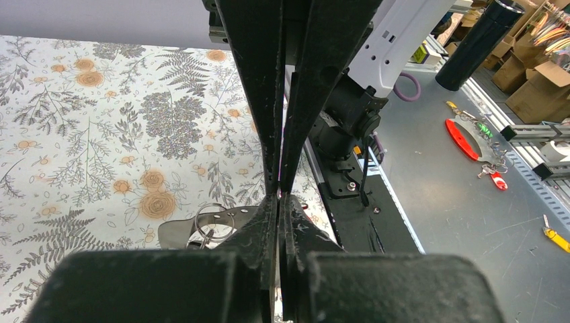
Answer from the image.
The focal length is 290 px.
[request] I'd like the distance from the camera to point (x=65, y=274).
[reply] about 3.2 centimeters
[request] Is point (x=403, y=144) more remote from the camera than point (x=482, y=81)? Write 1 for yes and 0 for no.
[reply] 0
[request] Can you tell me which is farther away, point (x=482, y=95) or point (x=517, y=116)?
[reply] point (x=517, y=116)
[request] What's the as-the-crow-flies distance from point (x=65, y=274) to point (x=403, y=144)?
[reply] about 60.1 centimeters
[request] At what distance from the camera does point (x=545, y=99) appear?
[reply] about 230.8 centimeters
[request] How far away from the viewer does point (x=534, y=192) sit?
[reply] about 57.9 centimeters
